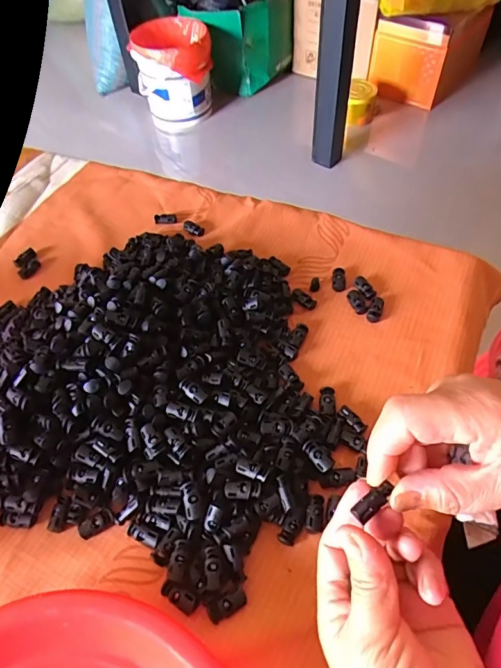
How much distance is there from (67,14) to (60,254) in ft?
6.748

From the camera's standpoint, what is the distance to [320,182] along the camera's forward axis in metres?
1.784

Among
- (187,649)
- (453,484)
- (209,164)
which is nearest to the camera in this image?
(453,484)

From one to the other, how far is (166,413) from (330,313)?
0.197 m

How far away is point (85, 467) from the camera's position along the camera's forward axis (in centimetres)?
35.7

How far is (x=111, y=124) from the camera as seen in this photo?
1.819m

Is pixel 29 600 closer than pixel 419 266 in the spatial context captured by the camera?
Yes

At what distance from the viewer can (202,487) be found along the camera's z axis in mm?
337

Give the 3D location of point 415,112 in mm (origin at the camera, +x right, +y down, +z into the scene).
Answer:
(599, -803, 1622)

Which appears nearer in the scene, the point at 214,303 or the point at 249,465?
the point at 249,465

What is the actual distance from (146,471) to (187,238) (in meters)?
0.289

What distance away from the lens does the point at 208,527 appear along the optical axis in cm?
32.4

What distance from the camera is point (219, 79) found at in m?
1.619

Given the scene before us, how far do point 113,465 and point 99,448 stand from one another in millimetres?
19

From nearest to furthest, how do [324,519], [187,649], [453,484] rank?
[453,484] → [187,649] → [324,519]

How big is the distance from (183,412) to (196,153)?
4.981ft

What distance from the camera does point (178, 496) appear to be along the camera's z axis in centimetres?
33.8

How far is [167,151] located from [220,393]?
4.974 ft

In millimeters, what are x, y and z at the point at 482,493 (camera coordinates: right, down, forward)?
(119, 82, 230)

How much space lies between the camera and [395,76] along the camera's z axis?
5.191 ft

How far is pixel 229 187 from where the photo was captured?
5.949ft

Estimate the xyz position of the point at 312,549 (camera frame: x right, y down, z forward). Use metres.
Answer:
(0.046, 0.159, 0.331)

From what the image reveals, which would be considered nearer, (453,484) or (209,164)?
(453,484)
